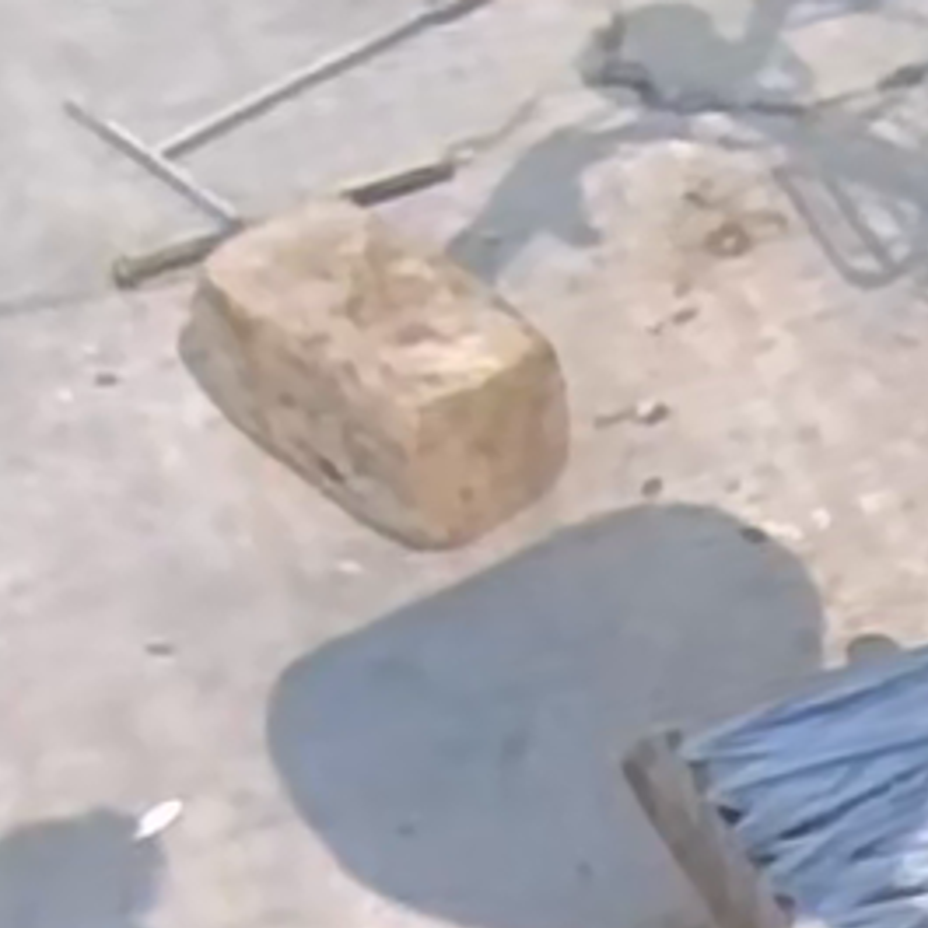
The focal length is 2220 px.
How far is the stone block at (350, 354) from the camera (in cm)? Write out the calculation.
Endpoints: (216, 247), (543, 495)
Actual size ≈ 22.5 cm
Size in the image = √((543 − 216)² + (495 − 247)²) = 410 px
Distance from the camera = focal length × actual size ÷ size in the image = 2220 × 22.5 ÷ 410 = 121.8 cm
